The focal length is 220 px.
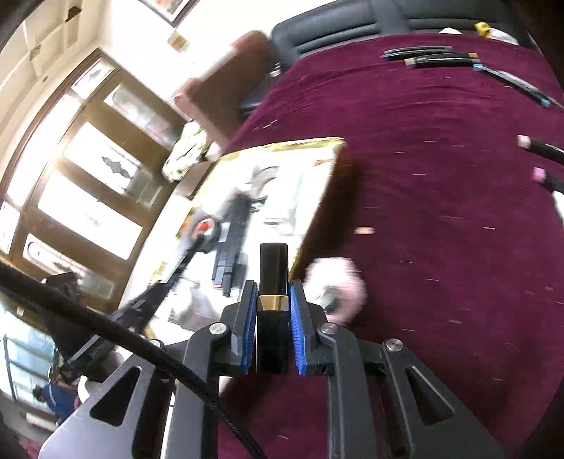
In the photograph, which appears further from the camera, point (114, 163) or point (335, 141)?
point (114, 163)

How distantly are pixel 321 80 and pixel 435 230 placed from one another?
0.411 m

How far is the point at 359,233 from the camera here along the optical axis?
0.197 metres

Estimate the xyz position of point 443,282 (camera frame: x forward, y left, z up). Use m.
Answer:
(0.129, -0.137, -0.040)

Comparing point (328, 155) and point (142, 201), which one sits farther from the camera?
point (142, 201)

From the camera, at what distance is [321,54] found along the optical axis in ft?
1.523

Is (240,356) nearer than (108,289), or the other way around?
(240,356)

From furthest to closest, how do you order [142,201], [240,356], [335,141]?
[142,201], [335,141], [240,356]

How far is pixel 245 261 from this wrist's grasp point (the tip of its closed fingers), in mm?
127

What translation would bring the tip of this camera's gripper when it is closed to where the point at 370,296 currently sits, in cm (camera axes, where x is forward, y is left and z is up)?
(3.6, -8.2, -1.7)

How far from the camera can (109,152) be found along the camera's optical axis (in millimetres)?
2158

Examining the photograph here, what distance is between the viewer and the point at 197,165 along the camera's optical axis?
141.7cm

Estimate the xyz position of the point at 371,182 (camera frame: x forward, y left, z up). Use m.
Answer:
(0.213, -0.107, 0.054)

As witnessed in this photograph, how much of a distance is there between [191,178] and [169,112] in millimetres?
2114

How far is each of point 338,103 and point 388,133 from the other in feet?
0.437

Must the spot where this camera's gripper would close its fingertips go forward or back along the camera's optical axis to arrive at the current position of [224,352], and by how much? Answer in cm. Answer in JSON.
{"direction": "back", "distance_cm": 5.8}

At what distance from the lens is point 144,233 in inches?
107.48

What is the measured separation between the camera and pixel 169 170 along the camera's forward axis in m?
2.257

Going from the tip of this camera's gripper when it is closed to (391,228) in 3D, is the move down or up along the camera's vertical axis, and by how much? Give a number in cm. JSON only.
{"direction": "up", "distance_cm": 4.0}

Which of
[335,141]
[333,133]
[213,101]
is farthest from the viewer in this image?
[213,101]

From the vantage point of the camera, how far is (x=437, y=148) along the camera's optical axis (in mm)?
175

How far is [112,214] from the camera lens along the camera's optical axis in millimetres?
2368

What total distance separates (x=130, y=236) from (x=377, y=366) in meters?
3.232

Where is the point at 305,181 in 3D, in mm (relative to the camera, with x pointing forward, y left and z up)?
(237, -38, 57)

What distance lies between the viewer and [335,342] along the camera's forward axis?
7.0 centimetres

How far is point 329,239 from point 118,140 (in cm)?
316.6

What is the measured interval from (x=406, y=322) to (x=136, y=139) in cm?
328.4
